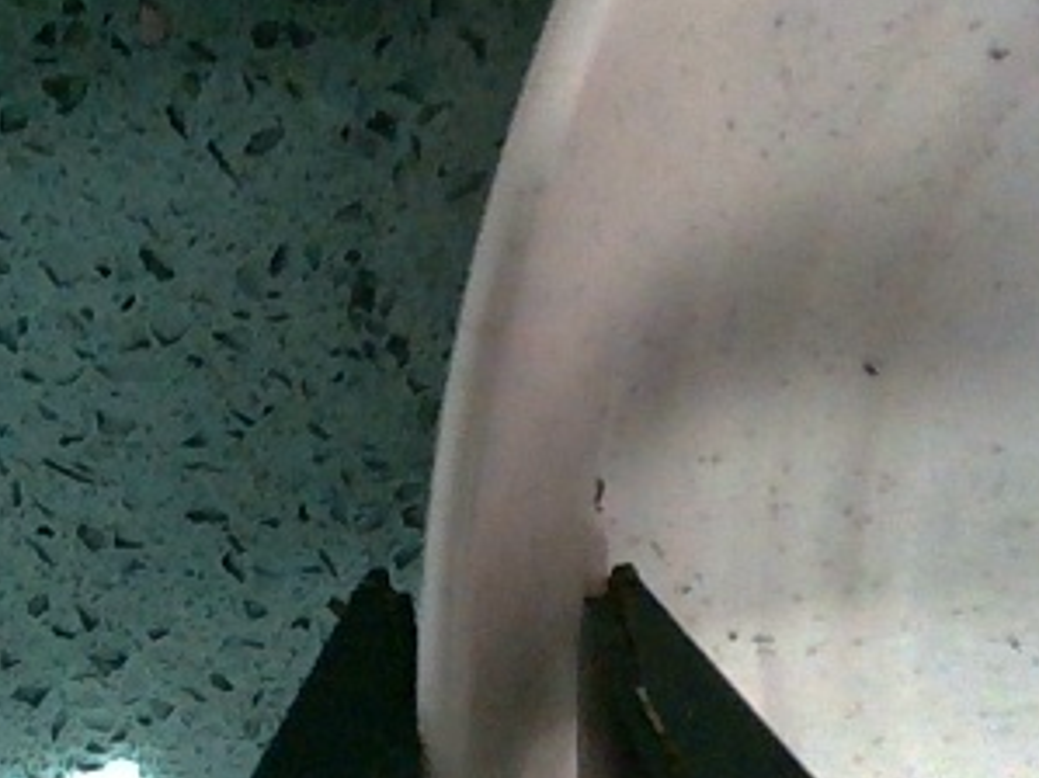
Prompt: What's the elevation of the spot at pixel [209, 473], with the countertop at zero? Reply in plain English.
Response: Its height is 0.0 in.

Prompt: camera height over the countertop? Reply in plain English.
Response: It's 4.1 in up.

